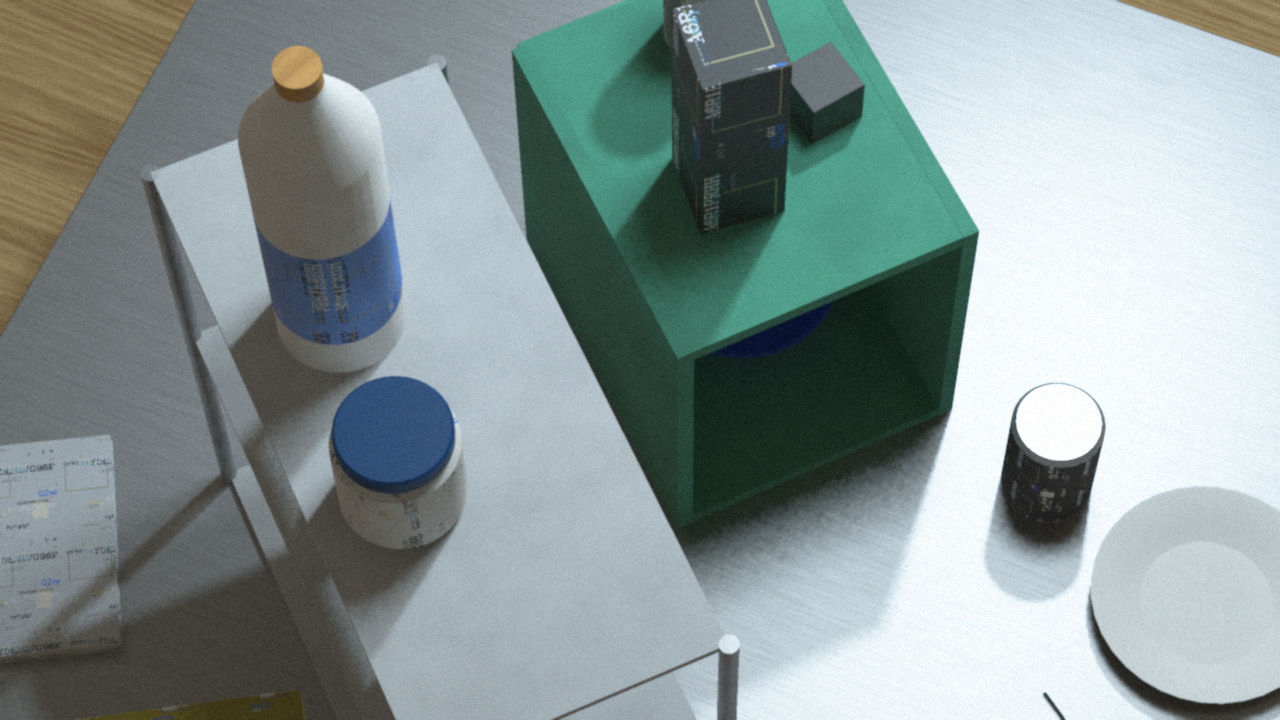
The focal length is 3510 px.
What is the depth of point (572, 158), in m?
2.64
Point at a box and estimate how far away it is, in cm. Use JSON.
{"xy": [730, 110], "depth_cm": 246.2}
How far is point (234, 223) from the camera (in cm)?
239.8
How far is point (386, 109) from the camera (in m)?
2.44
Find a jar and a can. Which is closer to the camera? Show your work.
Jar: pixel (398, 462), depth ≈ 220.7 cm
Can: pixel (1052, 451), depth ≈ 272.6 cm
Compare the depths: 220.7 < 272.6
Closer: jar
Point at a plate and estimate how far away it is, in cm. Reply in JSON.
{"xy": [1194, 593], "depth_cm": 278.4}
